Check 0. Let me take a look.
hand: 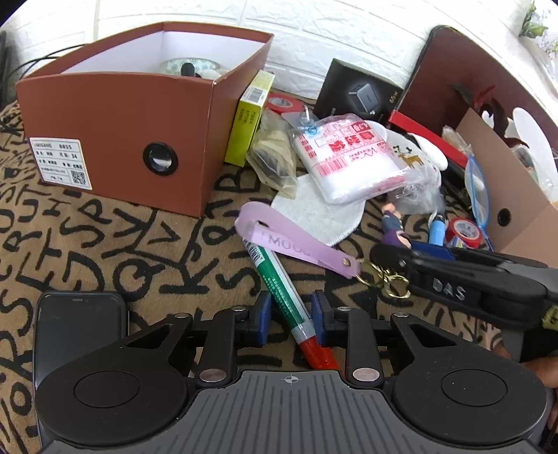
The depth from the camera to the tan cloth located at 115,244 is 16 centimetres.
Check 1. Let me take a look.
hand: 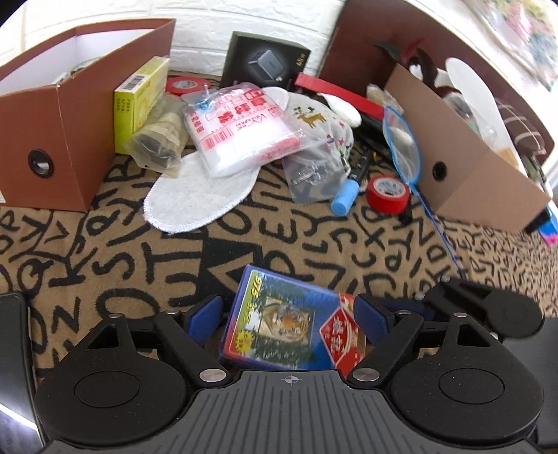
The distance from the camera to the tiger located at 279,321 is 14 centimetres.
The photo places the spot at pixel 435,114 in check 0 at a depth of 42 centimetres.
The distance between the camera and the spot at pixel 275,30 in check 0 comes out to 35 centimetres.
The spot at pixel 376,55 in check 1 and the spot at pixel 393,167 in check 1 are 24 centimetres apart.
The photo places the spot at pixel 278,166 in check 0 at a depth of 23 centimetres.
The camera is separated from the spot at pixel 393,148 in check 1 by 25 centimetres.
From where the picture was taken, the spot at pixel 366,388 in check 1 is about 6 centimetres away.
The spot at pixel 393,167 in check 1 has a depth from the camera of 33 centimetres.
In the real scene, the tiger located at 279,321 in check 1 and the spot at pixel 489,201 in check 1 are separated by 34 centimetres, point to point.
